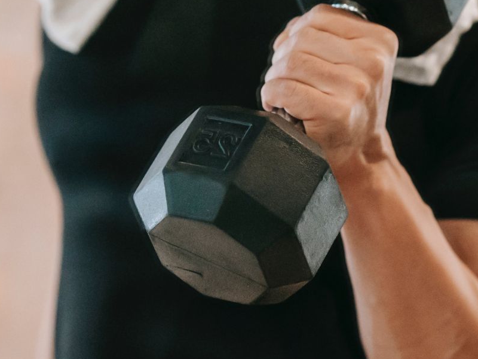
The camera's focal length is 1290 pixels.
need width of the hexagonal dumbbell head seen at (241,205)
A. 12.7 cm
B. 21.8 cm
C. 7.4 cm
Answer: A
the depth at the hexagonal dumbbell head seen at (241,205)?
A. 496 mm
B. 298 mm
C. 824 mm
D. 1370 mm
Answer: C
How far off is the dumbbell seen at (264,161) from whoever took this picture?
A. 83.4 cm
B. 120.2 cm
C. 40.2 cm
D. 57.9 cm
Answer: A
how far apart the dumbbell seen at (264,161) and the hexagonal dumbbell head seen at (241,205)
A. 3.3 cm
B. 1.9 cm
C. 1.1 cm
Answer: A
